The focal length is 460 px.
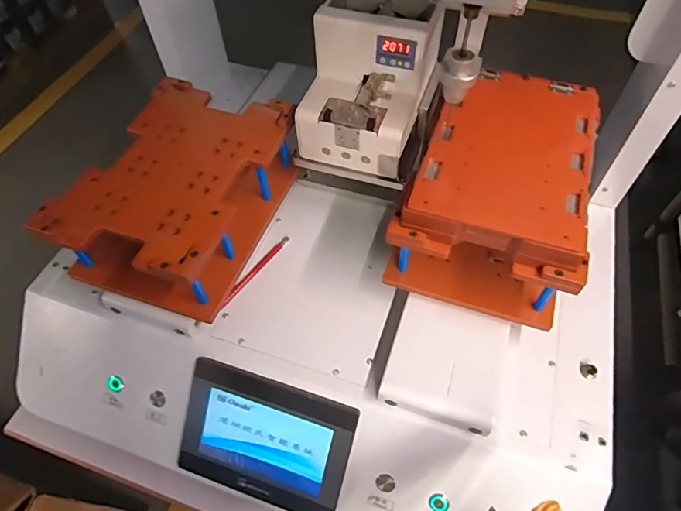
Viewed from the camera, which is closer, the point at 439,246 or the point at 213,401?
the point at 439,246

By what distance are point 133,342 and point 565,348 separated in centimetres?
51.9

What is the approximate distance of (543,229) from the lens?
1.369ft

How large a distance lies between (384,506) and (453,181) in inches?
14.31

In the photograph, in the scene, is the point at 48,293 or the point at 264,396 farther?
the point at 48,293

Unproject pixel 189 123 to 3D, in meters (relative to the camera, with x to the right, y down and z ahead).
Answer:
(-0.190, -0.166, 0.578)

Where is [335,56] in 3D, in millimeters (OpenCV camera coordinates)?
(-6, -233, 535)

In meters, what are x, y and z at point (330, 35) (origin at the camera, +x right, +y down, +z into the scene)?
(-0.012, -0.251, 0.520)

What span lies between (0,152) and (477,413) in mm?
2015

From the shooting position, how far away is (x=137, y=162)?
532 millimetres

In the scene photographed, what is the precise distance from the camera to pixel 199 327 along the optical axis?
0.550m

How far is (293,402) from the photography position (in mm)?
519

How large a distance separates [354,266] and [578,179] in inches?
11.15

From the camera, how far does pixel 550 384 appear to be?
1.649 ft

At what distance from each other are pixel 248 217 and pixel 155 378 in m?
0.227

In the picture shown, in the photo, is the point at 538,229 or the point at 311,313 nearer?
the point at 538,229

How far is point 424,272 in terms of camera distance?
21.29 inches

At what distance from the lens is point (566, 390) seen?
19.66 inches

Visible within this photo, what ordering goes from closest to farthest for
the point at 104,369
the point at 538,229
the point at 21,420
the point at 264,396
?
1. the point at 538,229
2. the point at 264,396
3. the point at 104,369
4. the point at 21,420

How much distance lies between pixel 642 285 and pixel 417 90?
1.203 metres

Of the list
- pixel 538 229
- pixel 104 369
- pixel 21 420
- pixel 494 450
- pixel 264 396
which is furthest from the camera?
pixel 21 420

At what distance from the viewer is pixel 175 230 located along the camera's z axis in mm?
476

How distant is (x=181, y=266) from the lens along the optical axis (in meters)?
0.438
